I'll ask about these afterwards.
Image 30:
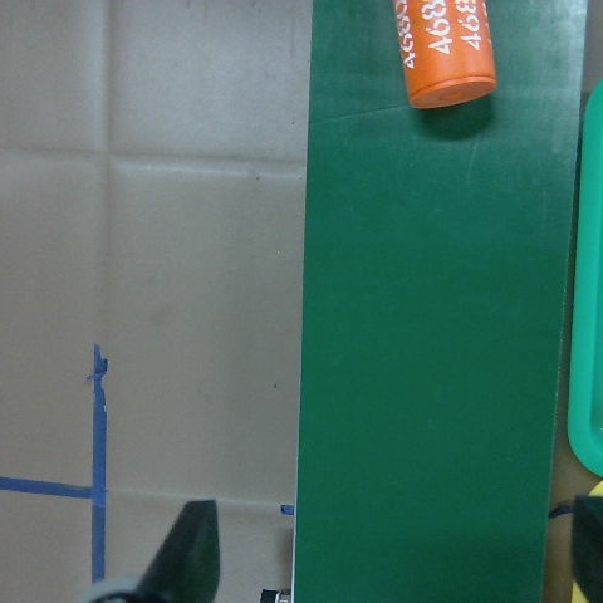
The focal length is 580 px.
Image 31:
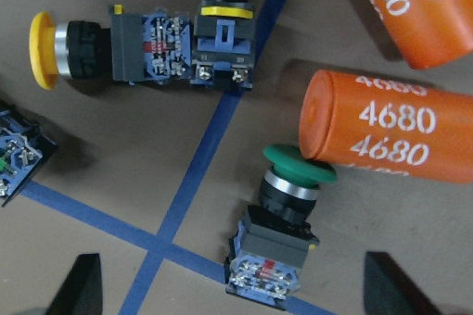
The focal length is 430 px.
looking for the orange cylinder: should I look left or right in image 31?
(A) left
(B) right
B
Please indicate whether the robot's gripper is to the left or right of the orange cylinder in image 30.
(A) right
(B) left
B
